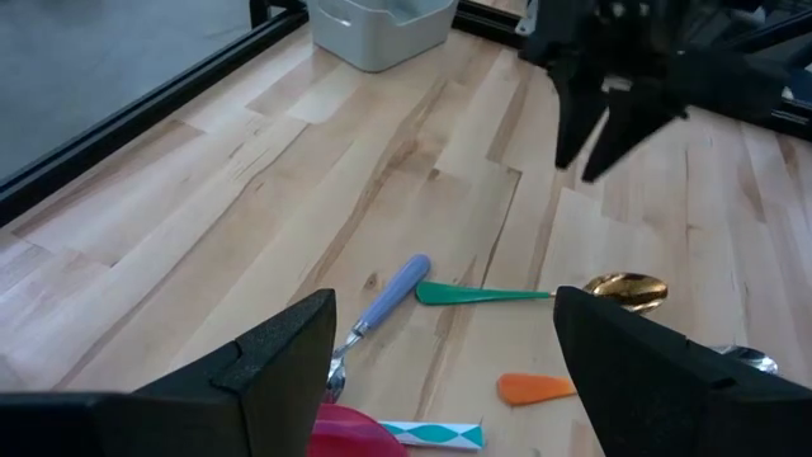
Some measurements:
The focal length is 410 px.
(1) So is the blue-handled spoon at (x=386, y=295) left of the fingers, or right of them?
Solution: Left.
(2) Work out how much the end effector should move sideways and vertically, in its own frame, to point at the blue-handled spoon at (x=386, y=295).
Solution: 0.028 metres to the left, then 0.096 metres down.
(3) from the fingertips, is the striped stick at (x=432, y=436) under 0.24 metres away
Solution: Yes.
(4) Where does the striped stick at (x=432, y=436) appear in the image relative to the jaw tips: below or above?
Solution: Below.
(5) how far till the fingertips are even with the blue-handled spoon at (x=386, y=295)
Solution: 0.182 metres.
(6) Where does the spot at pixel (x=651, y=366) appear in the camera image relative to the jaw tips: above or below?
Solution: Below.
